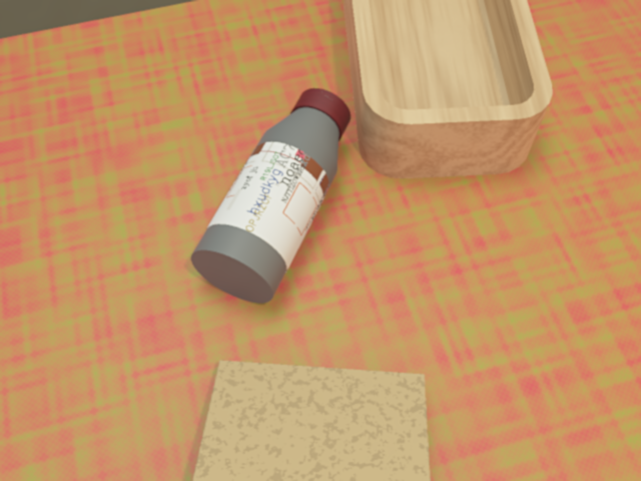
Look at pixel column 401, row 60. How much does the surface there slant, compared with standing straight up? 90°
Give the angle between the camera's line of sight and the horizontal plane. 60°
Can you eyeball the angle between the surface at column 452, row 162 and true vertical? 0°
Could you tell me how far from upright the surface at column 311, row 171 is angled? 46°
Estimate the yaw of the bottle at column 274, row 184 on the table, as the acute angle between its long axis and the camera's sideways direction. 67°
